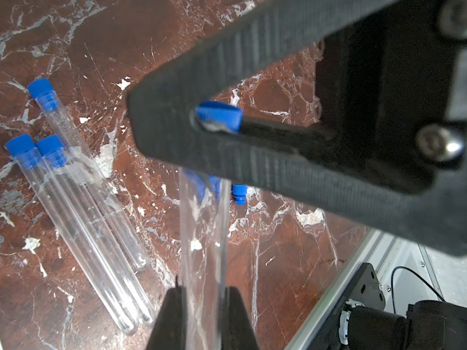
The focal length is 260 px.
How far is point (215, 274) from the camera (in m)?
0.089
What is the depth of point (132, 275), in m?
0.213
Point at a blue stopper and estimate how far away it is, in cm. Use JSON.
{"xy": [49, 145], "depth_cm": 18.8}
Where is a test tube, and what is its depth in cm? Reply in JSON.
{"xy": [42, 91], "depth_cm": 19.2}
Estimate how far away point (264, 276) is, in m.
0.293
